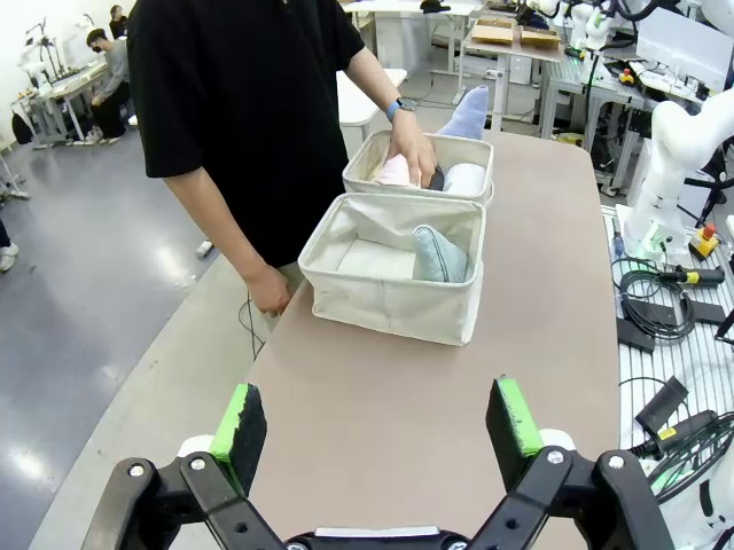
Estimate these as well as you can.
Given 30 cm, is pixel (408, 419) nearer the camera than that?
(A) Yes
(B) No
B
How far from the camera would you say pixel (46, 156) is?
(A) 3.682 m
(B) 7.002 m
A
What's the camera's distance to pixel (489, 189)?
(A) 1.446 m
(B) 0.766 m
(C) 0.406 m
B
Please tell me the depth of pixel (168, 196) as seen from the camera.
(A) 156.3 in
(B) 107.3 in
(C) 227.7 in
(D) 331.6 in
B
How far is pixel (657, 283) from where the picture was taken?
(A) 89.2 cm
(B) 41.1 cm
A
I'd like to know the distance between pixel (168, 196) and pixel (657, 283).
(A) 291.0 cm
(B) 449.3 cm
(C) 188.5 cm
A
